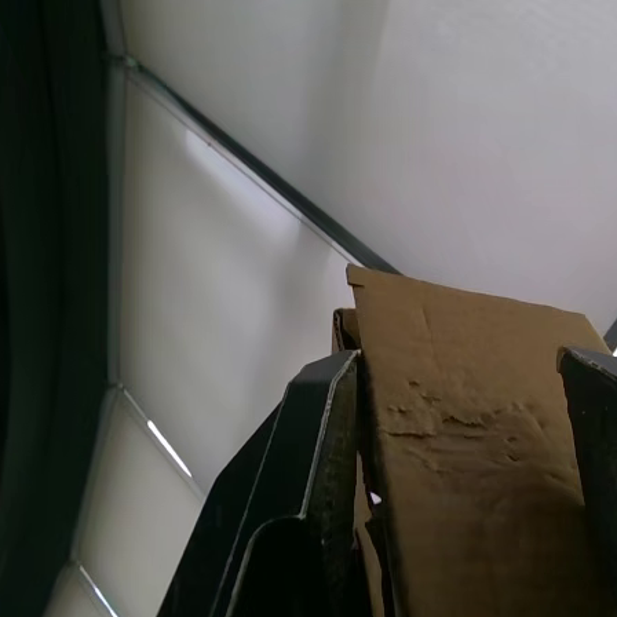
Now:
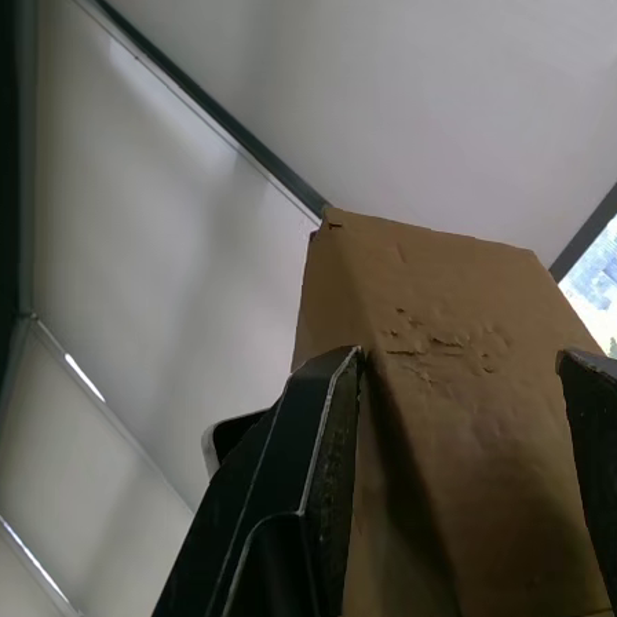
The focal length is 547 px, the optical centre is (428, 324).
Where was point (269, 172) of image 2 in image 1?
[332, 239]
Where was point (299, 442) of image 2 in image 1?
on the gripper
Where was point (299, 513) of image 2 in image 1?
on the gripper
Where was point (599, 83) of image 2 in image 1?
out of view
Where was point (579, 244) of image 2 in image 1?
out of view
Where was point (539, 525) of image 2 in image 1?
on the gripper
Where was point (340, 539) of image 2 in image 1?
on the gripper
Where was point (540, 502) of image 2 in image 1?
on the gripper
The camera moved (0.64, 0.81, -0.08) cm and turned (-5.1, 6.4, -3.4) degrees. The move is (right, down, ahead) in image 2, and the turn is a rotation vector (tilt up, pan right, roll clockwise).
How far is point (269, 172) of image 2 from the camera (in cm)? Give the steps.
Match in image 1: (332, 239)
Lens distortion: small
With the camera's turn undone = (332, 239) rotated by (5.1, -6.4, 3.4) degrees = (272, 178)
Shift in y = 178 - 172 = 6 px, too small to triangulate
Estimated depth ≈ 103.2 cm
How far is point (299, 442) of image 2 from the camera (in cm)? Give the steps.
Match in image 1: it moves with the camera, so can't triangulate
Estimated depth ≈ 7.0 cm
